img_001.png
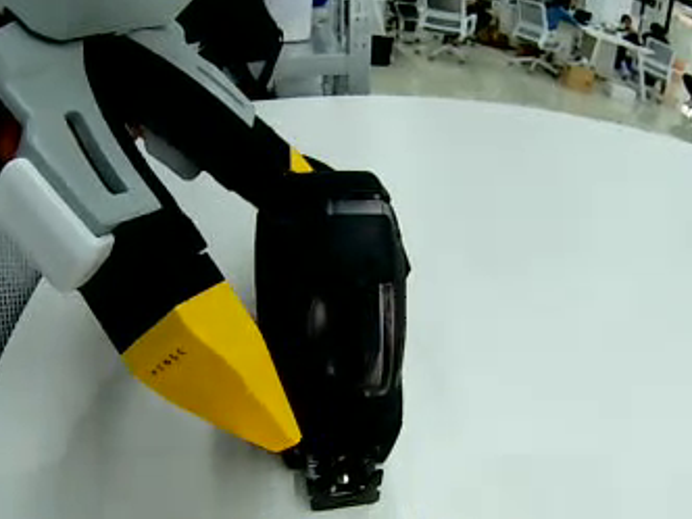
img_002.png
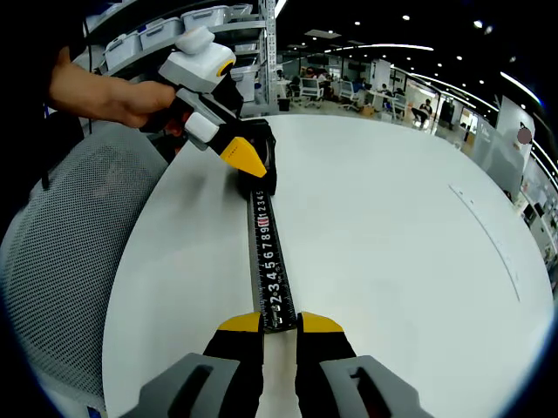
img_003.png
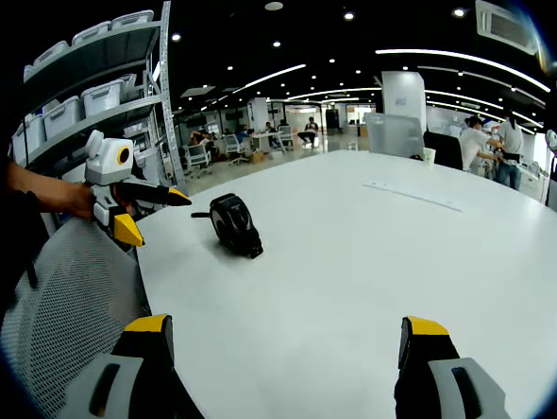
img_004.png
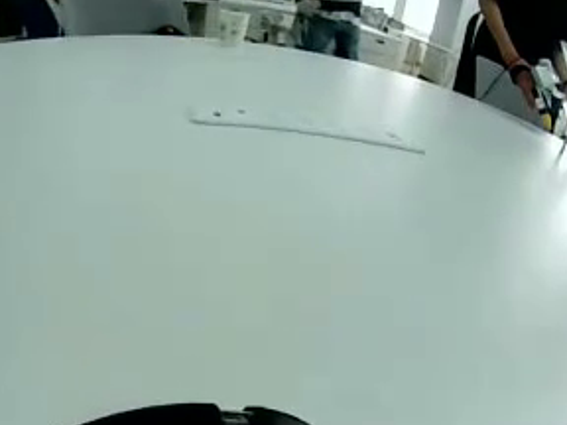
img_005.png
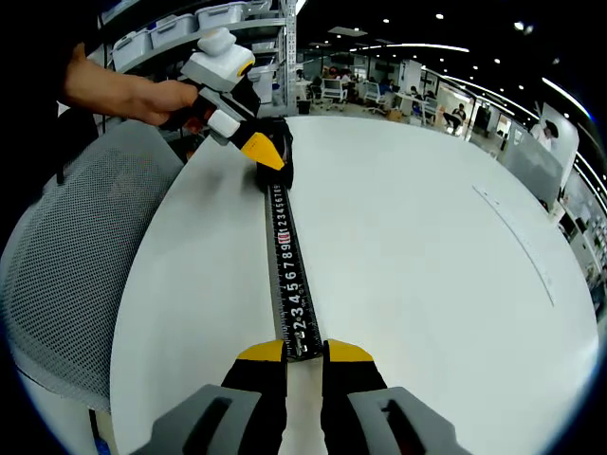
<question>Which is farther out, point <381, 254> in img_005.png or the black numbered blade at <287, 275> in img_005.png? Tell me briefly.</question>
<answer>It would be point <381, 254> in img_005.png.</answer>
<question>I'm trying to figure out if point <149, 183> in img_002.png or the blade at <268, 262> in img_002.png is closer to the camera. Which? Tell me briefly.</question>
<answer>The nearer one is the blade at <268, 262> in img_002.png.</answer>
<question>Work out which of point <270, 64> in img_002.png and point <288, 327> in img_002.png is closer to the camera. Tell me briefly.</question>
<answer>Point <288, 327> in img_002.png is the nearer one.</answer>
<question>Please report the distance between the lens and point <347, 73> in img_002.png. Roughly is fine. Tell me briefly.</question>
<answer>Approximately 369cm.</answer>
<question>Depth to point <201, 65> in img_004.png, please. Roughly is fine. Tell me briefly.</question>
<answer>Roughly 68cm.</answer>
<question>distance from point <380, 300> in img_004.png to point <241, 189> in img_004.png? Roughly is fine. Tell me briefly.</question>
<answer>It comes to 14cm.</answer>
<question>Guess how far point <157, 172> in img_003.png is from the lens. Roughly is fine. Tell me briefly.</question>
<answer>The depth is 105cm.</answer>
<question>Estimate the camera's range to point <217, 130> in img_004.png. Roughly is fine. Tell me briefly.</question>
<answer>Around 43cm.</answer>
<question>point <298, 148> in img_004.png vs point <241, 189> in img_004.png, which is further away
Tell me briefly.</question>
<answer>Farther: point <298, 148> in img_004.png</answer>
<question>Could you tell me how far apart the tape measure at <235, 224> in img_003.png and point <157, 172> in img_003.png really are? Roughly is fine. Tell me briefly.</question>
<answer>About 105cm.</answer>
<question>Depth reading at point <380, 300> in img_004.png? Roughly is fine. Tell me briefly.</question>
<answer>Maybe 25cm.</answer>
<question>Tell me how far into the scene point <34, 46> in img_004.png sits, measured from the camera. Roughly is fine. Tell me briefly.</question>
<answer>Somewhere near 77cm.</answer>
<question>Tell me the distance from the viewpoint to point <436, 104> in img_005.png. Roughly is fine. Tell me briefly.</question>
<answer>Maybe 320cm.</answer>
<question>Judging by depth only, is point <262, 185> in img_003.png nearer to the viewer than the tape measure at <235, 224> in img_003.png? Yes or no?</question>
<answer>No.</answer>
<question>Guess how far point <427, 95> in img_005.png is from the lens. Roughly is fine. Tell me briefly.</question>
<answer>327cm or so.</answer>
